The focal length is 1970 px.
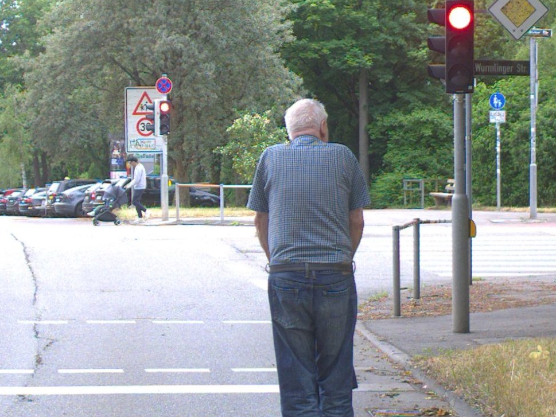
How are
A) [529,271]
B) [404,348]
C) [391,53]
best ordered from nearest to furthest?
[404,348]
[529,271]
[391,53]

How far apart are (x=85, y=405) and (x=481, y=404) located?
2.69 meters

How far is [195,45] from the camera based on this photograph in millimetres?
56235

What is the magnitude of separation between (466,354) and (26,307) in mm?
7304

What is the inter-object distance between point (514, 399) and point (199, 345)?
6.44 meters

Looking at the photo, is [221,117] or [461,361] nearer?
[461,361]

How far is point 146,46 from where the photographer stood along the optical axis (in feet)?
190

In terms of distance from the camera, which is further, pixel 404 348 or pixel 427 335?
pixel 427 335

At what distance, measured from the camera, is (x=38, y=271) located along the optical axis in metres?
27.8

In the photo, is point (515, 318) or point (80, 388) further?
point (515, 318)

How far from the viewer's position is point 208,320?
67.9 feet

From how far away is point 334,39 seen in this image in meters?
67.8

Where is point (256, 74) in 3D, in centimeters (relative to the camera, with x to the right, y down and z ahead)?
(-66, -405, 6003)

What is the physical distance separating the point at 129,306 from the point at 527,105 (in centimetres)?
3163

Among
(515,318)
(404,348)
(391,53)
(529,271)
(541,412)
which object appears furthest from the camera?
(391,53)

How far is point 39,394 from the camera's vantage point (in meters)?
14.1

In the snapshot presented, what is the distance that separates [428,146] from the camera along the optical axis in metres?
66.7

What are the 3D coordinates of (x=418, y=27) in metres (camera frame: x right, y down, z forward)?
(4.82, -6.15, 67.34)

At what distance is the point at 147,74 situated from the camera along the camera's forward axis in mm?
64499

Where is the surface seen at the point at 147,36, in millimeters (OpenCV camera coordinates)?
(-3900, -5113, 58795)

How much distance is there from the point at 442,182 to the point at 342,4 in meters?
6.85

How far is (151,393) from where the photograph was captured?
14.2 m

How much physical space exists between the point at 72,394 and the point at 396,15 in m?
56.9
